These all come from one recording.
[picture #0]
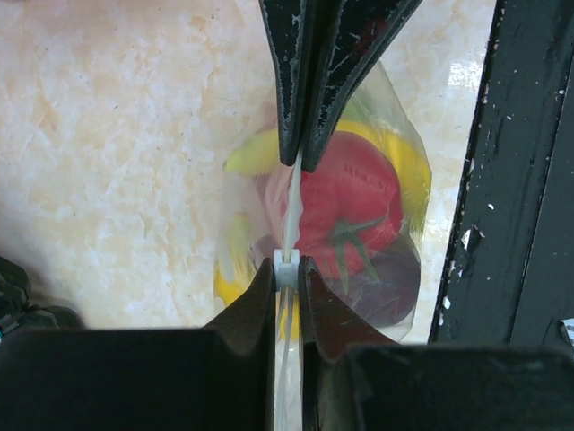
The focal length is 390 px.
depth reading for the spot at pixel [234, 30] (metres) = 0.385
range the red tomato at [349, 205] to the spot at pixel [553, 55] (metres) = 0.259
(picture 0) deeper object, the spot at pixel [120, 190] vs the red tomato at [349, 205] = spot at pixel [120, 190]
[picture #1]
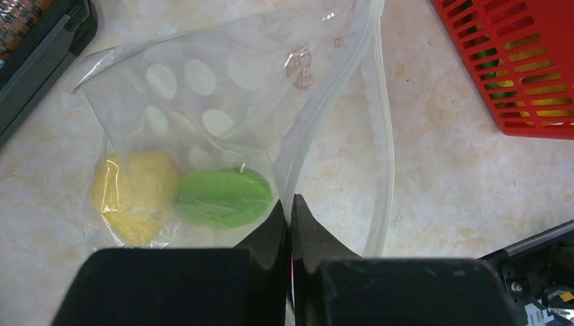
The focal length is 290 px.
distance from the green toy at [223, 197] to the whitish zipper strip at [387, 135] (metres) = 0.214
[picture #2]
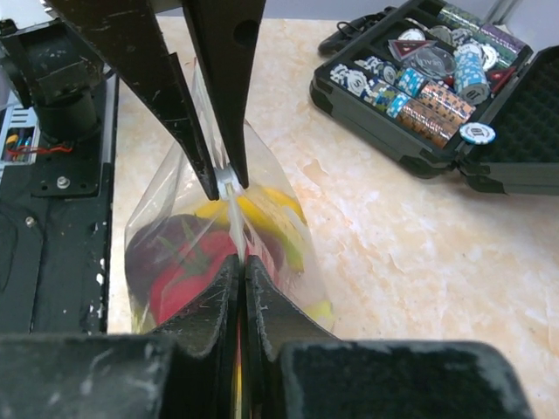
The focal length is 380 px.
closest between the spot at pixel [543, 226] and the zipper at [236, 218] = zipper at [236, 218]
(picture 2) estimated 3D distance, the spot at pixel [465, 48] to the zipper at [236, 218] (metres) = 0.537
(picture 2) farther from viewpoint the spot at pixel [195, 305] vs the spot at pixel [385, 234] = spot at pixel [385, 234]
